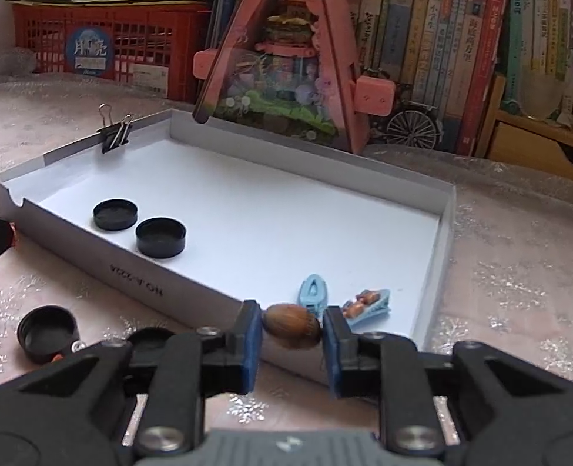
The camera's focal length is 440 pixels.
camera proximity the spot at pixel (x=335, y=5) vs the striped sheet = not in frame
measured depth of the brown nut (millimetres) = 137
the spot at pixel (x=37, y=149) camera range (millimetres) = 391
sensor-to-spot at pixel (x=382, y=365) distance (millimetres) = 84
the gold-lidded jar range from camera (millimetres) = no gold-lidded jar visible
